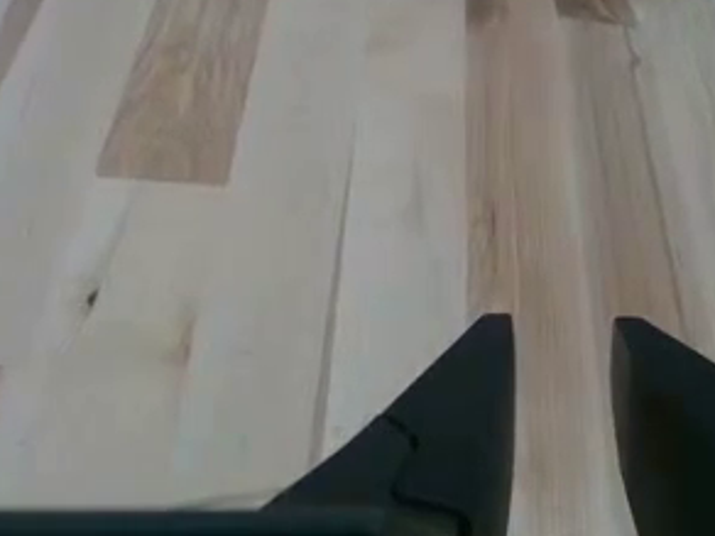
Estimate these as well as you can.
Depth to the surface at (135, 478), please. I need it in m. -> ~0.240 meters
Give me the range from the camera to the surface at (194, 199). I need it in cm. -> ~29.4 centimeters
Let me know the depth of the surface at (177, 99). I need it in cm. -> ~32.0 centimeters
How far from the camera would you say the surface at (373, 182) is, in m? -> ~0.300 meters
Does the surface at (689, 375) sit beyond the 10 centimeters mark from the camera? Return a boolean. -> false
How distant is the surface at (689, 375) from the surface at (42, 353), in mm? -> ~222 millimeters
